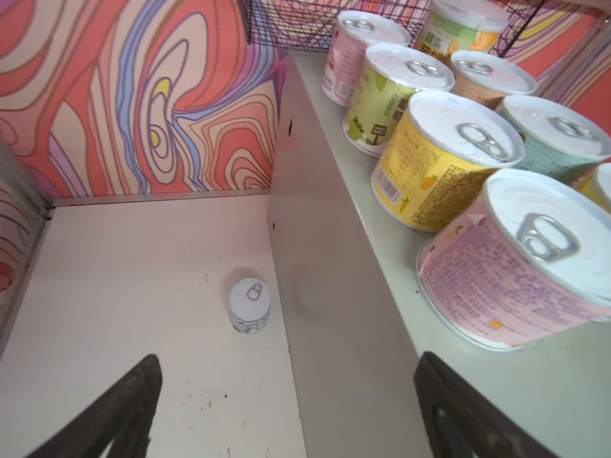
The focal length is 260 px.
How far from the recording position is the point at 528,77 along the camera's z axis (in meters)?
0.249

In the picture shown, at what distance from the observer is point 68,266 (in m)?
0.456

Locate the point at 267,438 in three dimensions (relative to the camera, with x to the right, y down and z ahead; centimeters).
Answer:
(-5.9, 29.4, 38.6)

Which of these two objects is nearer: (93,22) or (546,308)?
(546,308)

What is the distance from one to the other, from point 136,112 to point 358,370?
1.809ft

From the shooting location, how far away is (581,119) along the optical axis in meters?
0.216

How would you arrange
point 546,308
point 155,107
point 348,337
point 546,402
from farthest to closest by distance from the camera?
point 155,107
point 348,337
point 546,402
point 546,308

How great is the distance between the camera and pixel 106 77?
41.4 centimetres

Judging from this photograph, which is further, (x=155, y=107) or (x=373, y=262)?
(x=155, y=107)

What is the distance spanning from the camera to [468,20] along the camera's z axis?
249 mm

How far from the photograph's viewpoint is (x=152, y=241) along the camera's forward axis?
52.3cm

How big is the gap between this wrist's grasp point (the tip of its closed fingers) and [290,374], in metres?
0.391

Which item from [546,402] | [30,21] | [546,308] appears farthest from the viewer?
[30,21]

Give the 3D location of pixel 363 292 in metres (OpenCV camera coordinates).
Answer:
(0.042, 0.044, 0.196)

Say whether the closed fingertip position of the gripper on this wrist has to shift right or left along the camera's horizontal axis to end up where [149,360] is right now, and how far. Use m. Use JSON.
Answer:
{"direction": "left", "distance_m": 0.047}

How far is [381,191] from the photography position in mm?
203

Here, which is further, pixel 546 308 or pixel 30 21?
pixel 30 21

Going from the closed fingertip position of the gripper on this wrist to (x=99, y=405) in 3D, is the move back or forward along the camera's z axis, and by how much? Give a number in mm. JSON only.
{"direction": "back", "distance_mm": 26}

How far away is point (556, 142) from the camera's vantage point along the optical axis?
186 mm

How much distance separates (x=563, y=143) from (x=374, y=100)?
13.0cm

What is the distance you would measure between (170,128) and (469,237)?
56.0cm

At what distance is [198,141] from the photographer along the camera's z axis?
1.797 ft

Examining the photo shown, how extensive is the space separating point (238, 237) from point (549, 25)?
2.593 feet

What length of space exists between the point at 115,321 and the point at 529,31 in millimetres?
986

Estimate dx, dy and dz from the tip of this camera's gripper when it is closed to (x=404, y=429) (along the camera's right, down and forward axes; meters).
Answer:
(0.066, 0.063, 0.066)

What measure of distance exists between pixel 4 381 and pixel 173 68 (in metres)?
0.530

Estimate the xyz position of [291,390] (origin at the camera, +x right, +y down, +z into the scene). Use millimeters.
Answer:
(-25, 249, 428)
